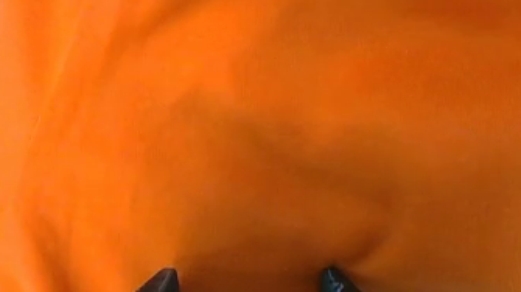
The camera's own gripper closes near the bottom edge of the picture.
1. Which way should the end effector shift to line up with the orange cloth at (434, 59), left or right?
Pretty sure it's right.
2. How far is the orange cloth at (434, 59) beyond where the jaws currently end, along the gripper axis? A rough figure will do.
0.02 m ahead.
